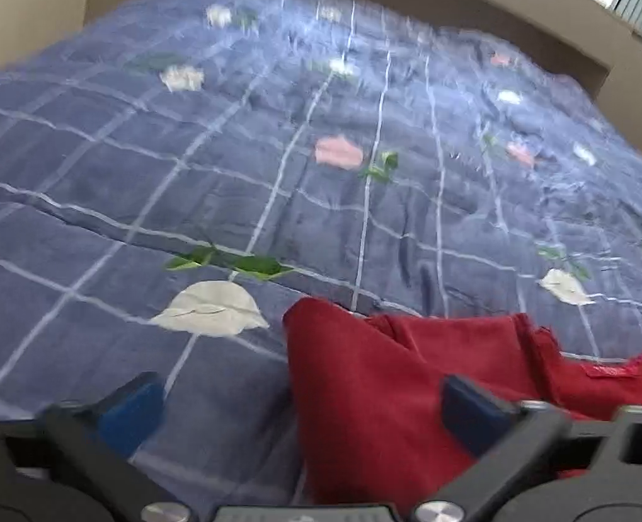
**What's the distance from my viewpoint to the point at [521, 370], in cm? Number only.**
24.8

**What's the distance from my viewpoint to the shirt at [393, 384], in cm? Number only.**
19.6

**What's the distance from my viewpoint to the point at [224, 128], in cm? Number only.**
34.1

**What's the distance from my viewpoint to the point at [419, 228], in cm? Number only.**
33.2

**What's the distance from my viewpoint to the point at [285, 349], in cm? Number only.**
21.4

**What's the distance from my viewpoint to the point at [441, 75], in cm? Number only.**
69.4

